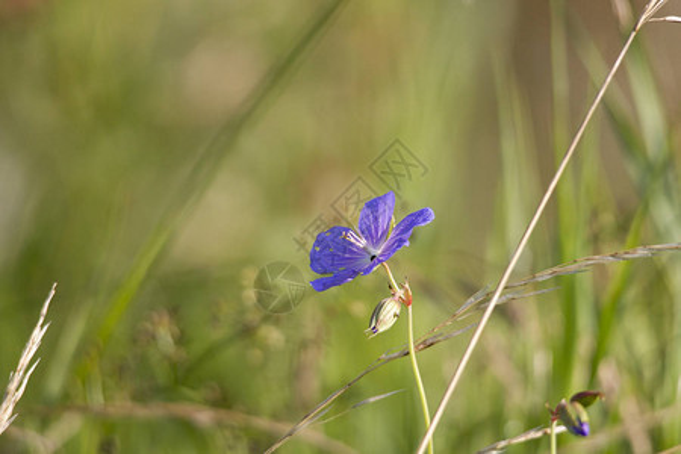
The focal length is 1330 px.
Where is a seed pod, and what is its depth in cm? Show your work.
Pixel: (383, 317)
Opposite edges: (368, 335), (397, 298)
Size in the image = sqrt((397 - 368)**2 + (335 - 298)**2) = 47 px
True size ~ 1.1 cm
Distance from the camera = focal length * true size / size in the image = 1330 * 1.1 / 47 = 31.1 cm
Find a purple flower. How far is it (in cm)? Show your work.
Pixel: (363, 242)
Opposite edges: (310, 282), (429, 208)
Size in the image = sqrt((429 - 310)**2 + (282 - 208)**2) = 140 px
True size ~ 3.4 cm
Distance from the camera = focal length * true size / size in the image = 1330 * 3.4 / 140 = 32.3 cm
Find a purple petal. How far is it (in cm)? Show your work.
Pixel: (377, 220)
Opposite edges: (370, 247), (385, 194)
Size in the image = sqrt((385 - 370)**2 + (247 - 194)**2) = 55 px
True size ~ 1.4 cm
Distance from the camera = focal length * true size / size in the image = 1330 * 1.4 / 55 = 33.9 cm
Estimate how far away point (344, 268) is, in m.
0.33
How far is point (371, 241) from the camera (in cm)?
32.9
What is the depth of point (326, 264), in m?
0.33
